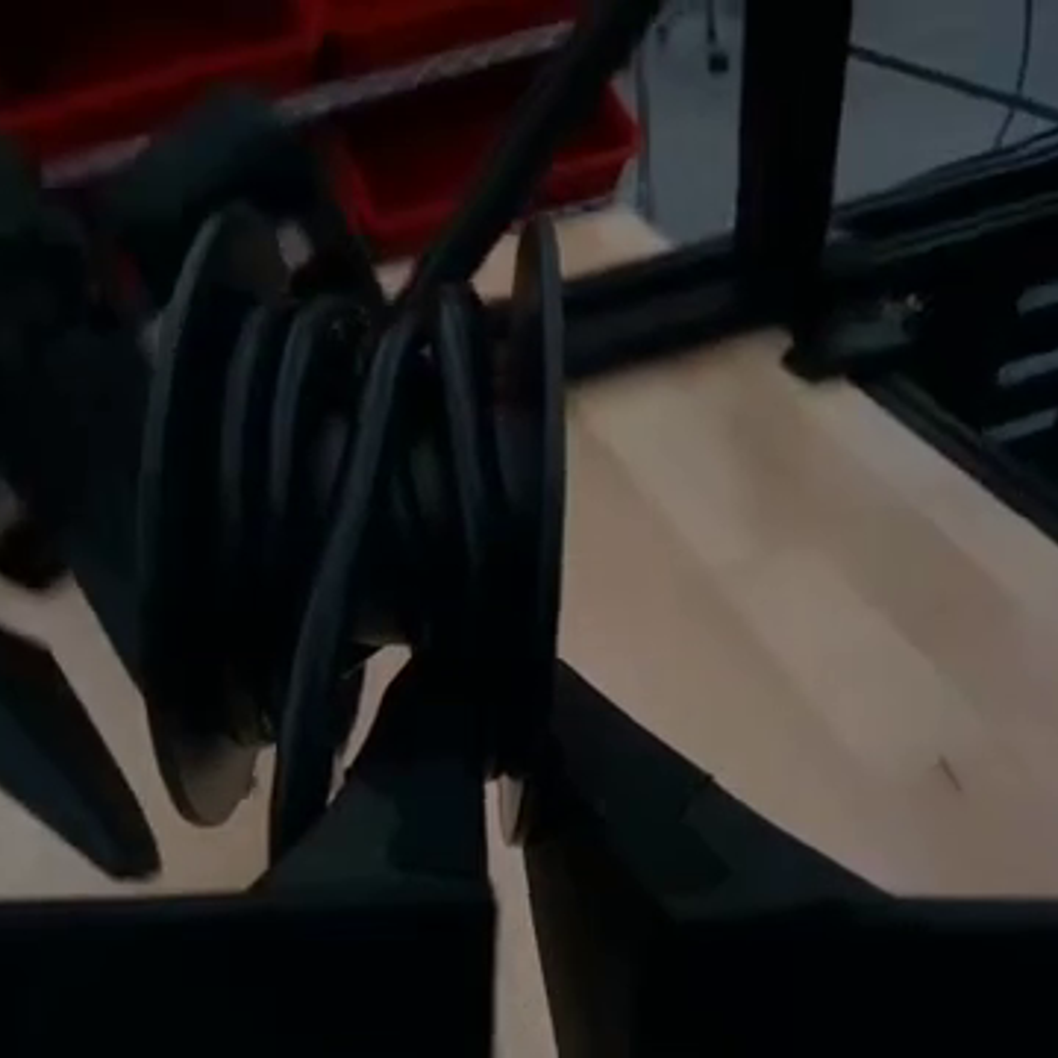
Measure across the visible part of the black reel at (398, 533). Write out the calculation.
Physical size ≈ 4.0 cm
Opposite edges: (139, 533), (559, 533)
Size in the image = 559 - 139 = 420 px
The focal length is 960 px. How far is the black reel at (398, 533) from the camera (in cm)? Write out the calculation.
Distance = focal length · physical size / size in the image = 960 · 4.0 / 420 = 9.1 cm
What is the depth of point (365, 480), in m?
0.089
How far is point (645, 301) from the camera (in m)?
0.492
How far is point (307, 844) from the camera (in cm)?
6.4
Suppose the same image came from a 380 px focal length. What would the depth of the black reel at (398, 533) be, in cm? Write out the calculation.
Distance = focal length · physical size / size in the image = 380 · 4.0 / 420 = 3.6 cm
